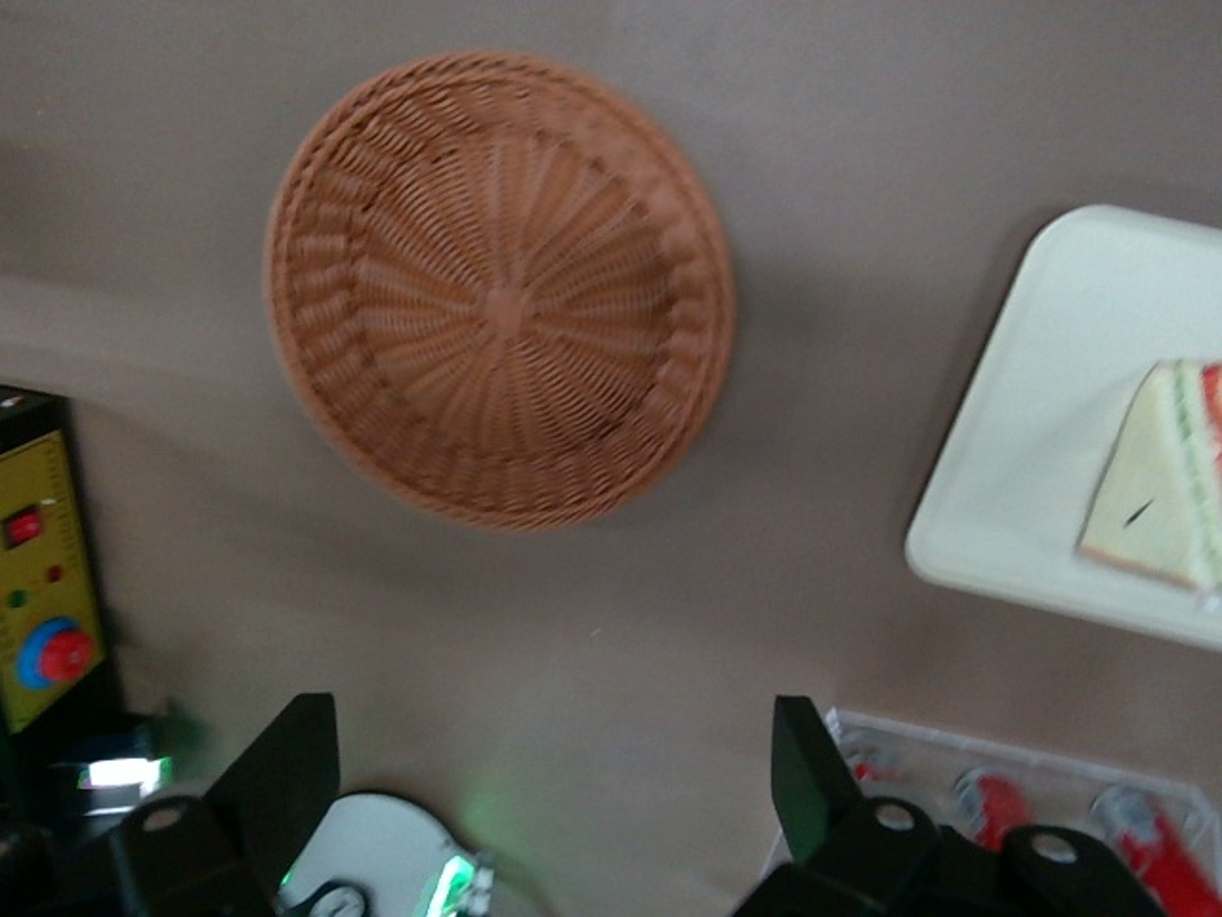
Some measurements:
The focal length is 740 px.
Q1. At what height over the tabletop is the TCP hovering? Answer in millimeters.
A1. The tips are 371mm up.

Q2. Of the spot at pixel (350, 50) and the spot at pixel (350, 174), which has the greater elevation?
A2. The spot at pixel (350, 174) is higher.

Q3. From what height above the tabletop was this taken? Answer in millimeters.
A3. The camera is at 495mm.

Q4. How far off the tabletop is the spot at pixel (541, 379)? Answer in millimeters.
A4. Its height is 17mm.

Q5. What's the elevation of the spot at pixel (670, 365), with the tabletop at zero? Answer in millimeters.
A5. It's 22mm up.

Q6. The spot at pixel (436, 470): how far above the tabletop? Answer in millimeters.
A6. Its height is 36mm.

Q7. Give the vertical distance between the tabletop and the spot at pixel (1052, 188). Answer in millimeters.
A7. Its height is 0mm.

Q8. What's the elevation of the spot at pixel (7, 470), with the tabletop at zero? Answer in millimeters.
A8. Its height is 68mm.

